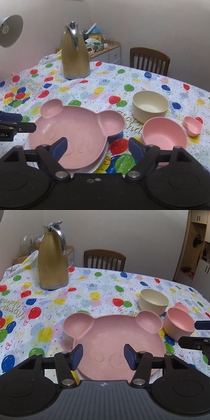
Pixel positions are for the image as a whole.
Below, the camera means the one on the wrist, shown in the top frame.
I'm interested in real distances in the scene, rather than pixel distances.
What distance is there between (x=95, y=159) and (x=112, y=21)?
4.465ft

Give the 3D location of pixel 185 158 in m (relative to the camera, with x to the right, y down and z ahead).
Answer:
(0.060, 0.038, 0.070)

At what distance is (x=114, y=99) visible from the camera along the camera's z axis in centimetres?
43.3

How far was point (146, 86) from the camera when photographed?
1.674ft

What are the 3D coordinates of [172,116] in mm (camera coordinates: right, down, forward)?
(219, 36, 355)

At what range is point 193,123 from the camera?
31.8 cm

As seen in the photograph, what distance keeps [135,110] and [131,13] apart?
1163mm

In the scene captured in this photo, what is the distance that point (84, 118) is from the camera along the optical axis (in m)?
0.30

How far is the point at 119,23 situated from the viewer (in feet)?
3.59

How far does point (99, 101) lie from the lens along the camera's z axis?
0.43 m

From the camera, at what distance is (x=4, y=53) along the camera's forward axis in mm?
529

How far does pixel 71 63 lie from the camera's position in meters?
0.55

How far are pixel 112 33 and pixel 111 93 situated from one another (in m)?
1.06

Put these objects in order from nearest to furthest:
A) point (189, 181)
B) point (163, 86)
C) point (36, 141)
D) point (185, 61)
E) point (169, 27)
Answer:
1. point (189, 181)
2. point (36, 141)
3. point (163, 86)
4. point (169, 27)
5. point (185, 61)

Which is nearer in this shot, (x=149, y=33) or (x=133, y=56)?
(x=149, y=33)

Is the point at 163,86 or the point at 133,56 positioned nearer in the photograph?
the point at 163,86

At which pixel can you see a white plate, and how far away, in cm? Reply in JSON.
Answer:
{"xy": [101, 160], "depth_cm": 21.7}

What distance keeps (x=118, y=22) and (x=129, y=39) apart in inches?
9.27
